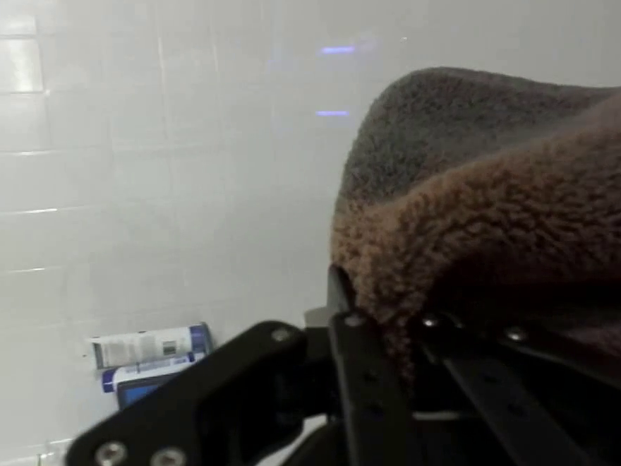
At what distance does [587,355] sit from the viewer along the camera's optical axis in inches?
4.56

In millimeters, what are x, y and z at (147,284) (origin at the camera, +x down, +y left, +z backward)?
(94, 299, -929)

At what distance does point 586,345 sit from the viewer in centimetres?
12.1

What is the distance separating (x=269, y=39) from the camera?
96.1cm

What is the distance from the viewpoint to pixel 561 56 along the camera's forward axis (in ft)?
3.605

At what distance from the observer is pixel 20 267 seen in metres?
0.873

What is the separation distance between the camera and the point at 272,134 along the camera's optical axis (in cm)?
97.2

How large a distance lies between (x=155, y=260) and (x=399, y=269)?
86.0cm

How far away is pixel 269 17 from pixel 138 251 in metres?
0.493

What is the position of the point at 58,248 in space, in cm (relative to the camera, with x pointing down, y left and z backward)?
(2.8, 44.7, -88.7)

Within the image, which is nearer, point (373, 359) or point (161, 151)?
point (373, 359)

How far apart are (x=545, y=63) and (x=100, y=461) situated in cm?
119.6

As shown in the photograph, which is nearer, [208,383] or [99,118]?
[208,383]

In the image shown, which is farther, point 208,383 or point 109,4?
point 109,4

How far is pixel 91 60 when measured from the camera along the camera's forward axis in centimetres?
88.9

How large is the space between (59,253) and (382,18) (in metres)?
0.743

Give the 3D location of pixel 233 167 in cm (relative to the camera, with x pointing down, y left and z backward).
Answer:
(-12.2, 14.4, -95.8)

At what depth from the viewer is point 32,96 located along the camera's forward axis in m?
0.868

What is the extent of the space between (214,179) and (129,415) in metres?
0.882

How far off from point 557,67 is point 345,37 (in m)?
0.451

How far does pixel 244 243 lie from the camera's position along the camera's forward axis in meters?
0.969
